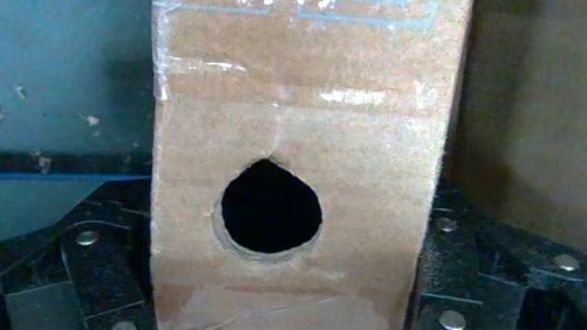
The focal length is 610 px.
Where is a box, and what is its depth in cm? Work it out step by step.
Pixel: (305, 76)
Opposite edges: (155, 105), (451, 114)
Apparent size = √((451 - 155)² + (114 - 105)²) = 296 px
True size ≈ 5.1 cm
Distance from the camera = focal length × true size / apparent size = 610 × 5.1 / 296 = 10.5 cm
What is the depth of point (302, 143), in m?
0.11
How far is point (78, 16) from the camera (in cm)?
20.8
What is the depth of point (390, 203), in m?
0.11
